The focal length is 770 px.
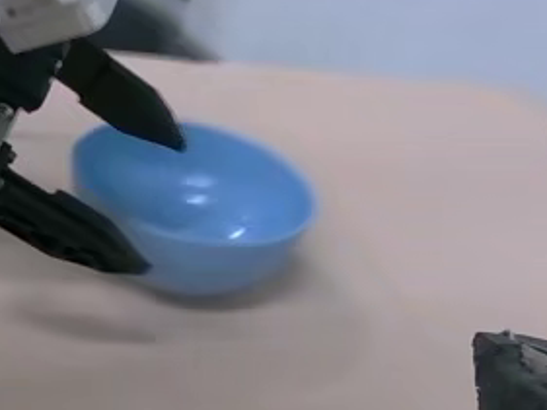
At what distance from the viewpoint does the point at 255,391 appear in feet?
1.12

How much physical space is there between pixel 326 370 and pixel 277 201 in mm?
113

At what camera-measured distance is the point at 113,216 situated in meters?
0.35

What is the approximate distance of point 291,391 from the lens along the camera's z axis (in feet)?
1.14

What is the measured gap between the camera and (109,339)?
0.34 metres

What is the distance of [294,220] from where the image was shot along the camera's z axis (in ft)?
1.37

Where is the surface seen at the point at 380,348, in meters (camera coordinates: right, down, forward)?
(0.053, 0.073, 0.396)

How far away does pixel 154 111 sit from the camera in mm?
388

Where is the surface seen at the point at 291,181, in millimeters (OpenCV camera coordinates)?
(9, -13, 443)

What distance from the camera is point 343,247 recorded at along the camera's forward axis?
470 millimetres

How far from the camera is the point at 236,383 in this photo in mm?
340

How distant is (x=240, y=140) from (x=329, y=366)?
0.15 meters

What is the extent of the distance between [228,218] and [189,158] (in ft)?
0.14

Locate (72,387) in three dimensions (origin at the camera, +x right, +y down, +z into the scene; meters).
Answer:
(-0.082, 0.076, 0.305)

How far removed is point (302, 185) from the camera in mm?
434
